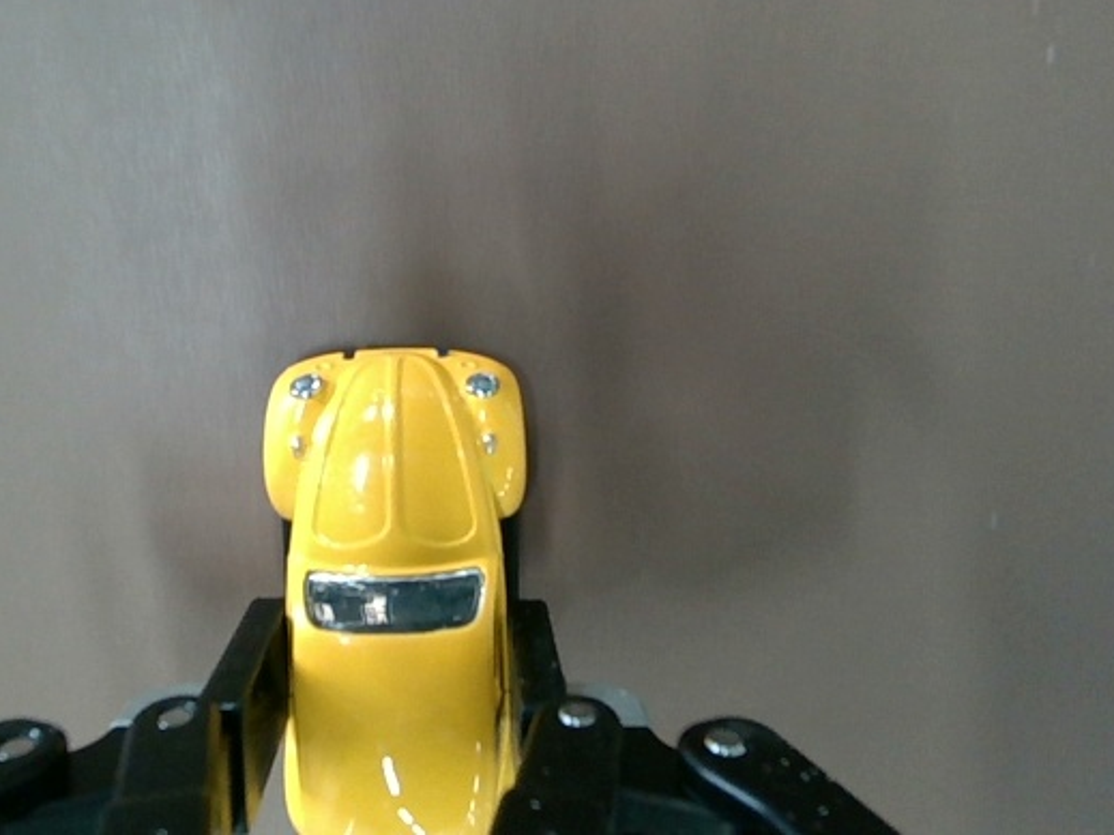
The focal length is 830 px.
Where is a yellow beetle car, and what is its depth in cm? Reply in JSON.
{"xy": [396, 453], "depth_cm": 14.4}
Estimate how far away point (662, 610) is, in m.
0.174
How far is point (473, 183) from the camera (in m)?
0.160
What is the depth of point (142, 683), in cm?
17.3
